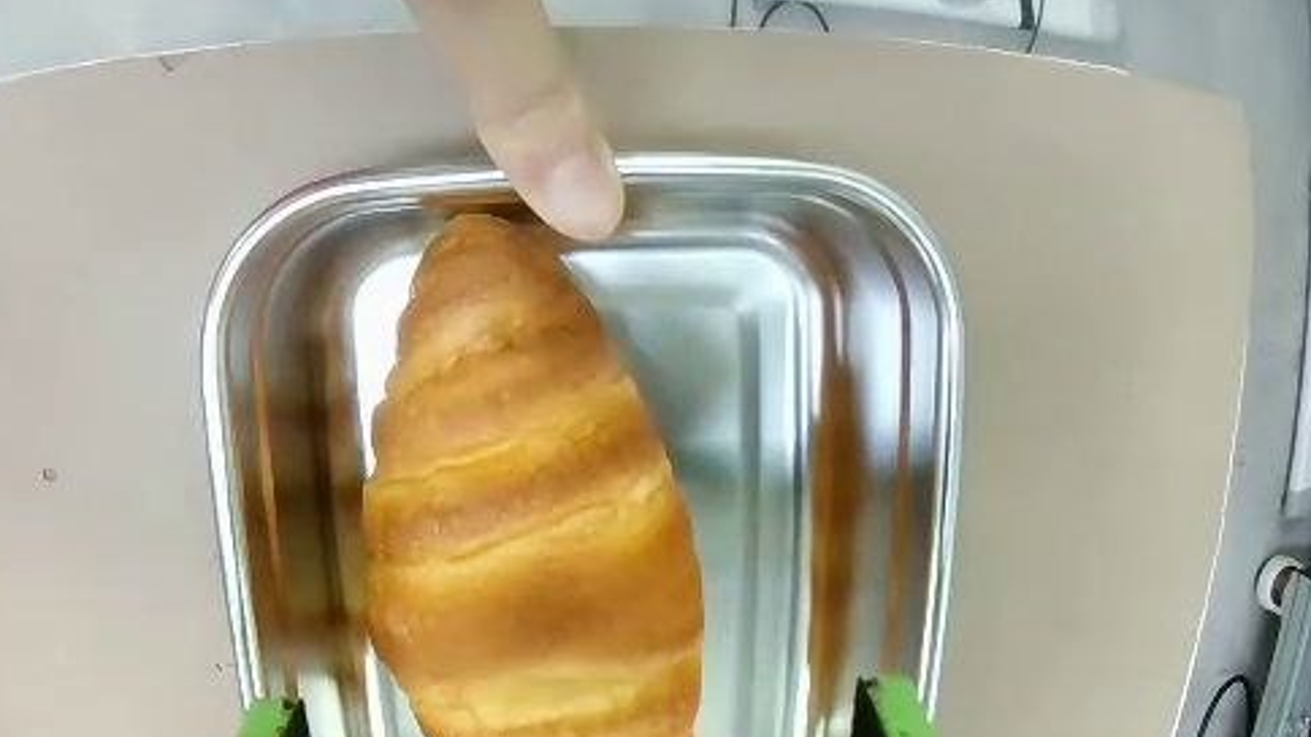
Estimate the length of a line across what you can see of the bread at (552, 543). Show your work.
Actual size ≈ 6.3 cm
Edge pixels: (364, 543), (694, 543)
Apparent size = 694 - 364 = 330 px
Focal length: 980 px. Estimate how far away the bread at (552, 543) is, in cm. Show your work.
Depth = focal length * actual size / apparent size = 980 * 6.3 / 330 = 18.7 cm
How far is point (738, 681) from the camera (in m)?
0.229
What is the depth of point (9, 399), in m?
0.213
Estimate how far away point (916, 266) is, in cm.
15.5
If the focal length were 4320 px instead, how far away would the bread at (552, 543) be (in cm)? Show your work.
Depth = focal length * actual size / apparent size = 4320 * 6.3 / 330 = 82.5 cm
